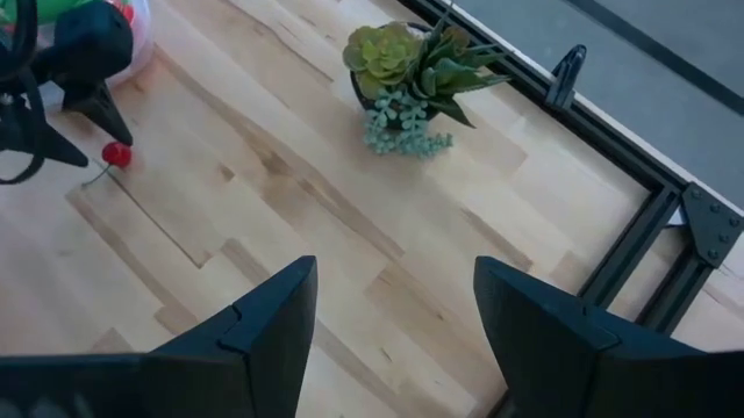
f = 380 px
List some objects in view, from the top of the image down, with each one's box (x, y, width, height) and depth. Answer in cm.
- black metal frame: [399, 0, 345, 334]; 35.2 cm
- clear plastic bowl: [37, 0, 116, 113]; 36.2 cm
- green succulent plant: [406, 8, 103, 119]; 29.5 cm
- green succulent plant: [343, 22, 79, 78]; 33.0 cm
- green succulent plant: [364, 86, 89, 73]; 34.6 cm
- red cherry: [102, 142, 31, 26]; 36.3 cm

